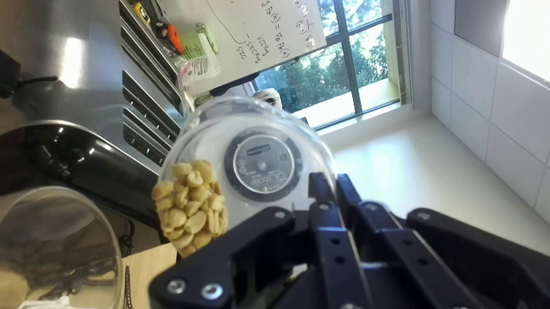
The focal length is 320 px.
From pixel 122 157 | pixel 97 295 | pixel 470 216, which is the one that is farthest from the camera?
pixel 470 216

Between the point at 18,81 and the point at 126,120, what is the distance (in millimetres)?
82

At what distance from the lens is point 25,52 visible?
23.3 cm

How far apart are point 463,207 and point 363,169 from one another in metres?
1.20

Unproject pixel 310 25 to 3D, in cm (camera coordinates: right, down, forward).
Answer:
(14.7, -53.6, 129.3)

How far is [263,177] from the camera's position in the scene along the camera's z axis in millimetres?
187

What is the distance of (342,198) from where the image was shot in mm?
146

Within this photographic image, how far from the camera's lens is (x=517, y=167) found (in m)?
2.96

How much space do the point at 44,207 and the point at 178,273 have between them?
3.73 inches

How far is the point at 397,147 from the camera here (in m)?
4.11

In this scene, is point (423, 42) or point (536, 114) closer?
point (536, 114)

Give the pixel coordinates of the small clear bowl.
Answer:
[262, 167]

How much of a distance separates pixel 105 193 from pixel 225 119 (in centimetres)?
13.7

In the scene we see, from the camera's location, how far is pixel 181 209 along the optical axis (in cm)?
16.9

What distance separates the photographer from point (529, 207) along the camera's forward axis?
120.44 inches

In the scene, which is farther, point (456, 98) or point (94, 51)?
point (456, 98)

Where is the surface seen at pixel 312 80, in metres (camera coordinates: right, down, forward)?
(0.517, -1.043, 4.339)

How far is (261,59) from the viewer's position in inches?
49.59
